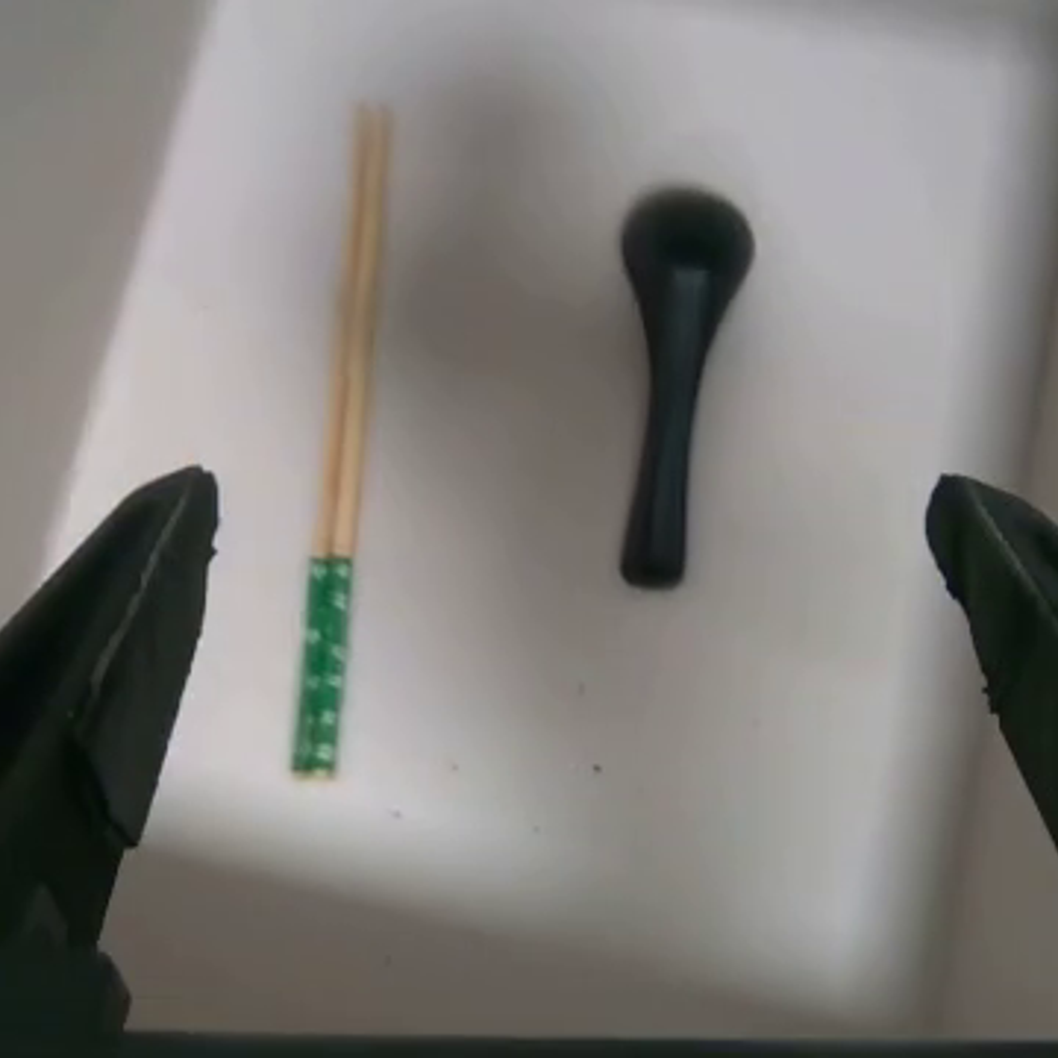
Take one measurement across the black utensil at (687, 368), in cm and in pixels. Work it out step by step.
Actual size ≈ 13.6 cm
Edge pixels: (686, 560), (689, 189)
Apparent size = √((689 - 686)² + (560 - 189)²) = 371 px
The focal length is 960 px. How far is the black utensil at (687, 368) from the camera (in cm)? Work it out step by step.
Depth = focal length · actual size / apparent size = 960 · 13.6 / 371 = 35.2 cm
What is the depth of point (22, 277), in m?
0.284
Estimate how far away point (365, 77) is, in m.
0.367
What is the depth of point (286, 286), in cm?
35.4
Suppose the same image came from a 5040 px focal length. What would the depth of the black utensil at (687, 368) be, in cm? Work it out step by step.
Depth = focal length · actual size / apparent size = 5040 · 13.6 / 371 = 184.8 cm
